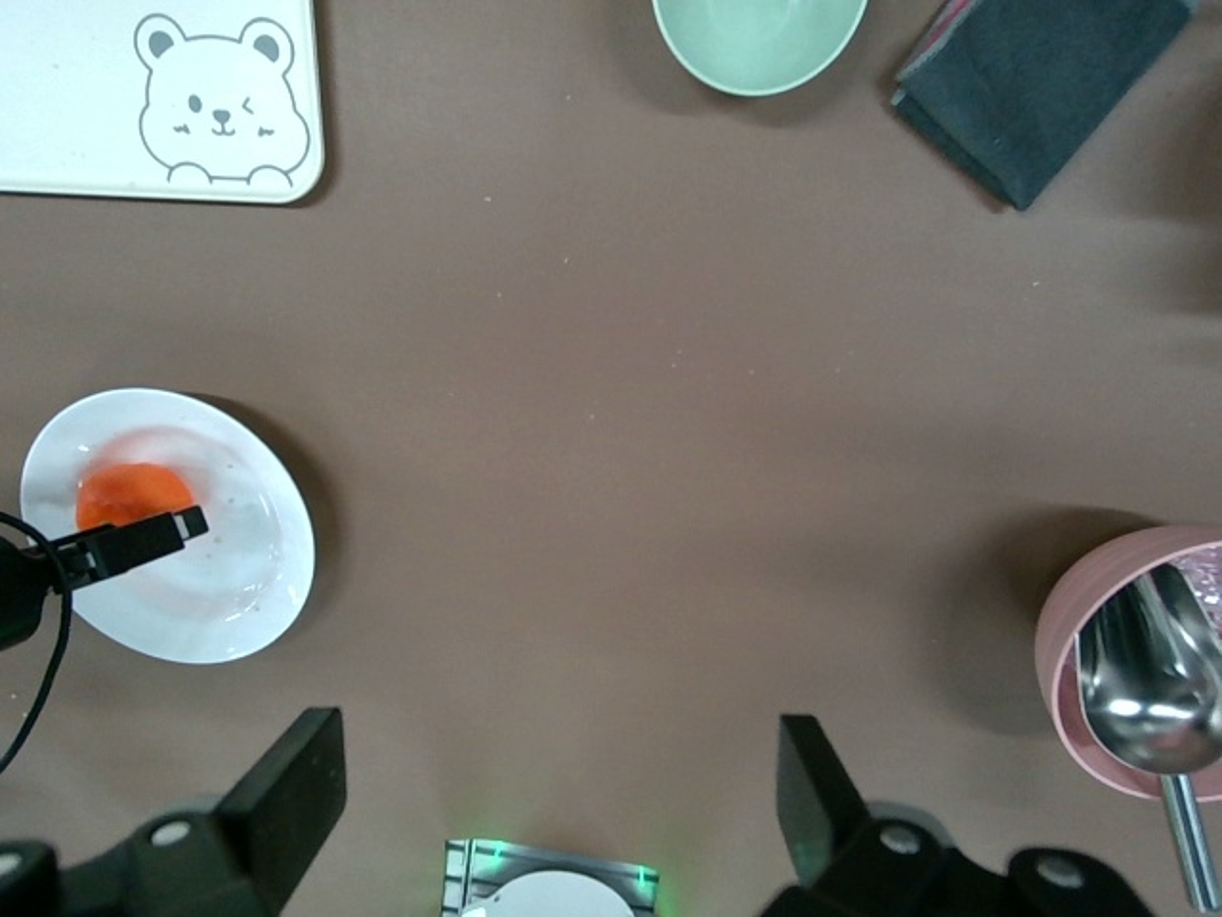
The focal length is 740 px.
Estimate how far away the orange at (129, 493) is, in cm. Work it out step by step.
Real span: about 8.6 cm
Edge pixels: (76, 499), (192, 486)
Apparent span = sqrt((192 - 76)^2 + (499 - 486)^2) = 117 px
Distance = focal length * real span / apparent span = 740 * 8.6 / 117 = 54.4 cm
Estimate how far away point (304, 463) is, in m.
0.561
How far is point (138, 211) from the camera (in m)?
0.509
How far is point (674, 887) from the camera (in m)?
0.668
